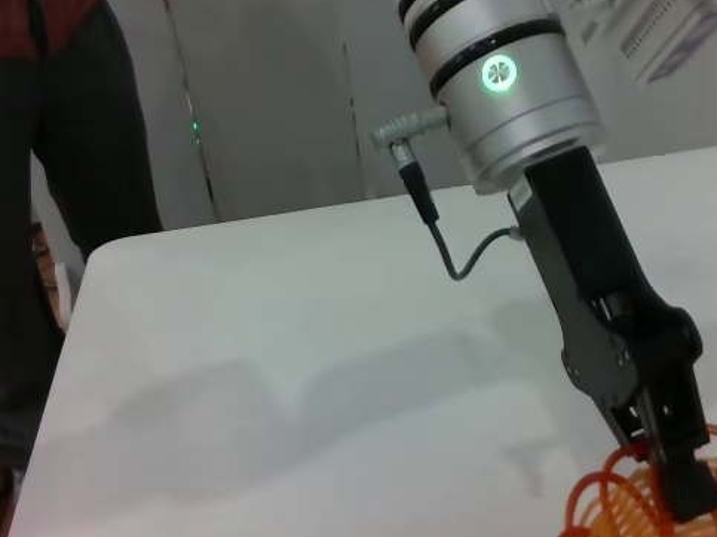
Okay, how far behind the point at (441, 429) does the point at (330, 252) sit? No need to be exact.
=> 198 millimeters
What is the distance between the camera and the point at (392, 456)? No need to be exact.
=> 471 millimeters
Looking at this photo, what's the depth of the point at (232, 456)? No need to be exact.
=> 483 millimeters
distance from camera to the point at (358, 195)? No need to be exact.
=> 2078 millimeters
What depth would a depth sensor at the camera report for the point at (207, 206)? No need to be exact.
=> 2061 millimeters
